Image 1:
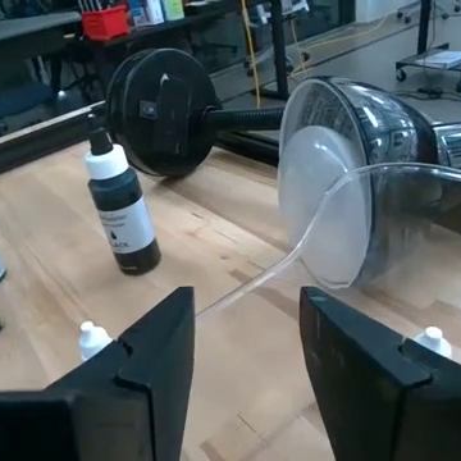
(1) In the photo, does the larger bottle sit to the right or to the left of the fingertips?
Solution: left
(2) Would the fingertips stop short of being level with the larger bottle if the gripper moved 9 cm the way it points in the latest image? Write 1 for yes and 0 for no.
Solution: 1
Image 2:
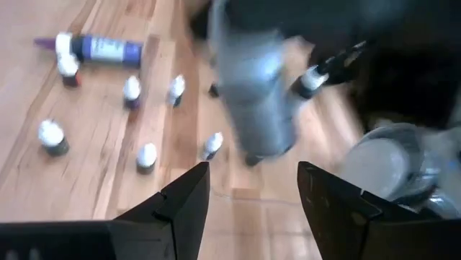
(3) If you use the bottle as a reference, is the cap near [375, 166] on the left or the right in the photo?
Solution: right
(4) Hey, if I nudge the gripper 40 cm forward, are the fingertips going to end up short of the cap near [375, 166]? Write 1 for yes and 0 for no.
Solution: 0
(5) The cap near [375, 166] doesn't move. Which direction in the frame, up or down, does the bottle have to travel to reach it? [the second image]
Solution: down
